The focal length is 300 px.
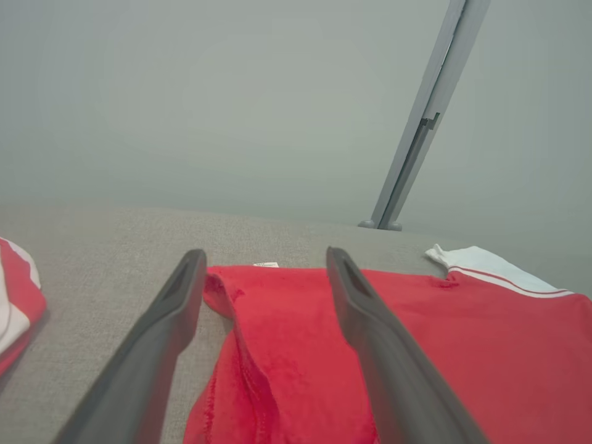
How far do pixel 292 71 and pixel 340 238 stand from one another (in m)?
0.359

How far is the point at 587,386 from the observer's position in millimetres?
250

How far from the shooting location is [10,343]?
16.6 centimetres

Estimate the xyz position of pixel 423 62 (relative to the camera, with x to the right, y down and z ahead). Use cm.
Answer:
(24.3, -30.5, 60.4)

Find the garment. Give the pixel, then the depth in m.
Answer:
(431, 333), 0.266 m

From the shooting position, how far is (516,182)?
2.495 feet

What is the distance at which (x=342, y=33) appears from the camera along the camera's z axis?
0.559 m

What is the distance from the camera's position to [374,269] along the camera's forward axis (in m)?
0.340

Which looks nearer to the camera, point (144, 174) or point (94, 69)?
point (94, 69)

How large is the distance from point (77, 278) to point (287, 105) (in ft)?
1.601

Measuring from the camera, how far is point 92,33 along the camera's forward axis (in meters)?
0.492

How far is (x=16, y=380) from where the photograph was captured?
163mm

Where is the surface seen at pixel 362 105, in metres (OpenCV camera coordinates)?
(0.133, -0.233, 0.629)

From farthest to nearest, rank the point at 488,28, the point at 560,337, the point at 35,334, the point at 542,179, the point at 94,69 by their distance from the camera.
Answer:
the point at 542,179
the point at 488,28
the point at 94,69
the point at 560,337
the point at 35,334

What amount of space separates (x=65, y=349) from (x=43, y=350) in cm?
1.3

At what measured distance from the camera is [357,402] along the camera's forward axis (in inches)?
7.55

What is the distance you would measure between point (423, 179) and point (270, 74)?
0.420 m

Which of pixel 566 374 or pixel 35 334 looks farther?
pixel 566 374
